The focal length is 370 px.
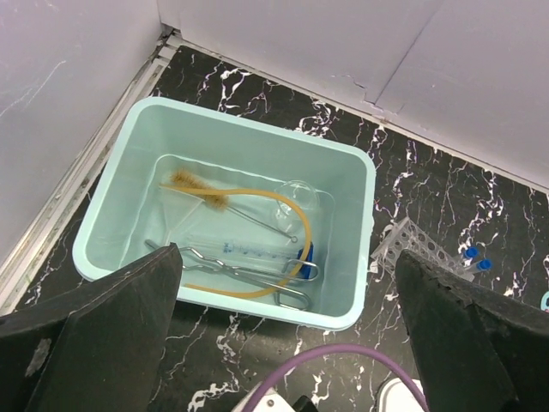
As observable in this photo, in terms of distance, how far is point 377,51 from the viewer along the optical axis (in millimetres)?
558

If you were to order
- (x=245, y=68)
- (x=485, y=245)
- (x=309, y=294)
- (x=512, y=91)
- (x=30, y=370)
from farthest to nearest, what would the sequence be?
1. (x=245, y=68)
2. (x=485, y=245)
3. (x=512, y=91)
4. (x=309, y=294)
5. (x=30, y=370)

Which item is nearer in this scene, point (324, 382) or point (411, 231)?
point (324, 382)

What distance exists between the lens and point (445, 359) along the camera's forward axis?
0.321ft

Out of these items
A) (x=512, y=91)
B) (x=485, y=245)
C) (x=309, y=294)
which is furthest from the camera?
(x=485, y=245)

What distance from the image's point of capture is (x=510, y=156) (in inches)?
25.06

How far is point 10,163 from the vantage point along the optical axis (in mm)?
449

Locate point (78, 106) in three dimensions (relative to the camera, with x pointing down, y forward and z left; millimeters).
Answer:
(-139, 530, 274)

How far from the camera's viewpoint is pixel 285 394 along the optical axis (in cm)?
46.5

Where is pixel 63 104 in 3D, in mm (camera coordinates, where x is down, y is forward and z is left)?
(-133, 497, 276)

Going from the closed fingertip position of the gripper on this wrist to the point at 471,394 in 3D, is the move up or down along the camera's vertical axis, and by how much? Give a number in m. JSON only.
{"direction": "down", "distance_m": 0.025}

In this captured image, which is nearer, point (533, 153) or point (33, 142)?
point (33, 142)

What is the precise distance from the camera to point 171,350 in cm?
46.6

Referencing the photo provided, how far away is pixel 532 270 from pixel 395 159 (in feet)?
0.946

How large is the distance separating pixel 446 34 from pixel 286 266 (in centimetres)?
38.6

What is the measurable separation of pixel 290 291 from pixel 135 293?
1.320 ft

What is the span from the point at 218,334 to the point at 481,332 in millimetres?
440

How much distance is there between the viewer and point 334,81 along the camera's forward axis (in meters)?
0.631

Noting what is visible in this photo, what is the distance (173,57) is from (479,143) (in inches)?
21.65

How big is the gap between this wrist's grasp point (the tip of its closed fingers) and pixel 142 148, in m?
0.353

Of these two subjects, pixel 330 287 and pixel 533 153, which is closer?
pixel 330 287

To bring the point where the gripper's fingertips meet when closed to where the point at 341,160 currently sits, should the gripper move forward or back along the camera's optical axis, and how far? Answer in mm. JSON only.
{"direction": "forward", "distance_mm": 307}

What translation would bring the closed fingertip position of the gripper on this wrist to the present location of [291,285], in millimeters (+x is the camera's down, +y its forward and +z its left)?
(89, 356, -19)

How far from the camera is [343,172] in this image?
1.553 feet

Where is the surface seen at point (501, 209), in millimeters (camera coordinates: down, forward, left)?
(5, 620, -393)

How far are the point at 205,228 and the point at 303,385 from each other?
24.5cm

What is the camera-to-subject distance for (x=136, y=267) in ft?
0.384
